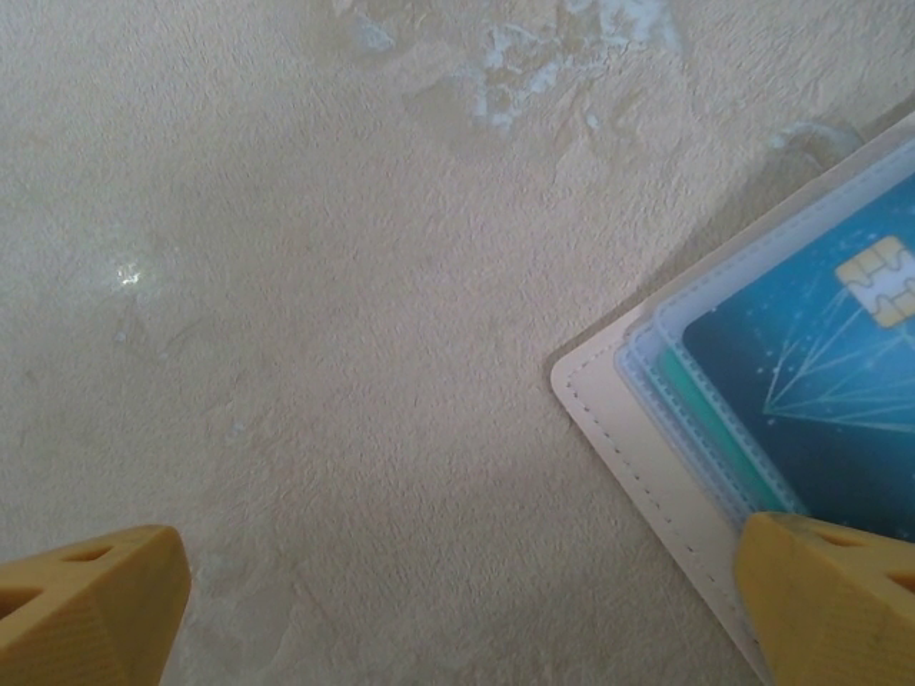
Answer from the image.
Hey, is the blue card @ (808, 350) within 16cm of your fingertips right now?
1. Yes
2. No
1
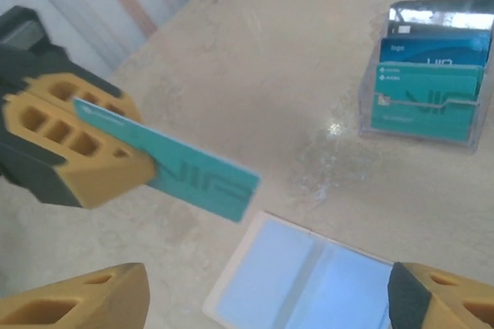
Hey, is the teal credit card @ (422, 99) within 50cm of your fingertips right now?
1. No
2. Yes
2
